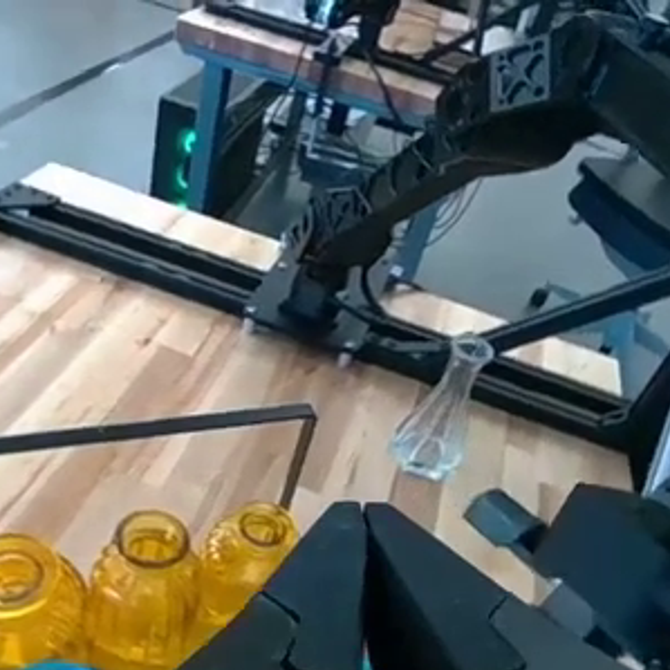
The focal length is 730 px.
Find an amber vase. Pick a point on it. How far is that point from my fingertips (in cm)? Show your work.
Where the fingertips would meet: at (369, 536), depth ≈ 11.0 cm
Amber vase: at (142, 606), depth ≈ 35.1 cm
Forward = object depth - fingertip depth = 35.1 - 11.0 = 24.1 cm
Right of the fingertips ≈ -8.8 cm
Down from the fingertips ≈ 7.6 cm
Straight-line distance = √(forward² + right² + down²) = √(24.1² + (-8.8)² + 7.6²) = 26.8 cm
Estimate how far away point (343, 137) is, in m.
2.854
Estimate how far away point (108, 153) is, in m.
3.060
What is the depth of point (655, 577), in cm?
25.9
